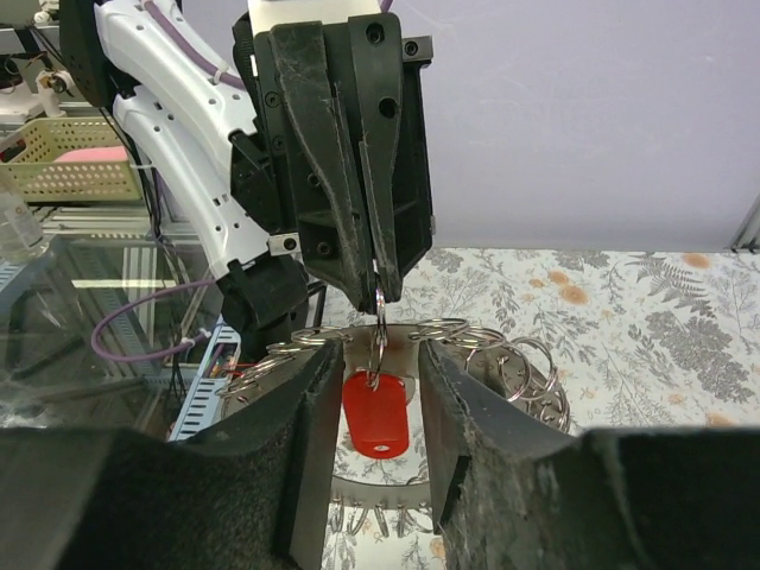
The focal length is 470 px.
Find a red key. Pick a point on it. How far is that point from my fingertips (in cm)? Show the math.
Where the fingertips would meet: pixel (382, 348), depth ~ 14.9 cm
Red key: pixel (375, 412), depth ~ 16.1 cm
Forward = object depth - fingertip depth = 16.1 - 14.9 = 1.2 cm
Right of the fingertips ~ -0.2 cm
Down from the fingertips ~ 2.4 cm
Straight-line distance = sqrt(forward**2 + right**2 + down**2) = sqrt(1.2**2 + (-0.2)**2 + 2.4**2) = 2.7 cm
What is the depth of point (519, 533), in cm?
4.9
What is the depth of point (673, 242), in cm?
81.6
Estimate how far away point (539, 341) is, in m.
0.60
